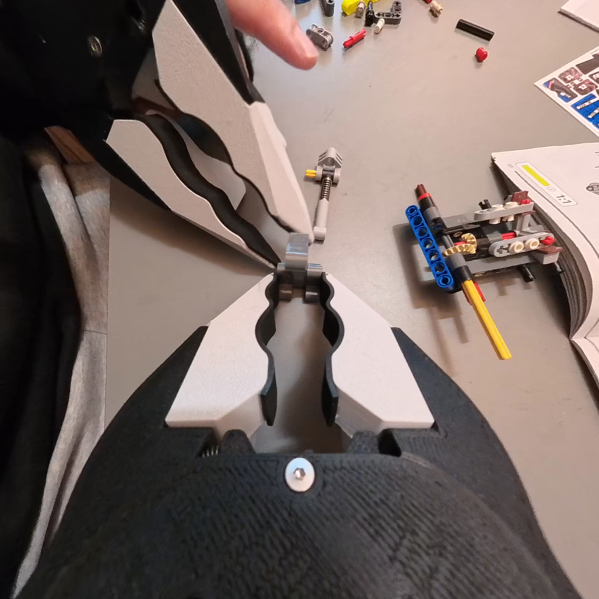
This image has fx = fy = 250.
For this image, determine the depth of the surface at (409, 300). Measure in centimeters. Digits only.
15.2

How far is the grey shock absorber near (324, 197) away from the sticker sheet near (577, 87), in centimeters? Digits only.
22.6

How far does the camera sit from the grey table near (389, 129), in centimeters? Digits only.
18.7

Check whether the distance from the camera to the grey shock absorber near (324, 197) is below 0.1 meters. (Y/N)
N

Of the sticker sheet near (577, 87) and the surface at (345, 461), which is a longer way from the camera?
sticker sheet near (577, 87)

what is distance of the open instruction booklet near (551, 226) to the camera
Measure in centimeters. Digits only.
14.6

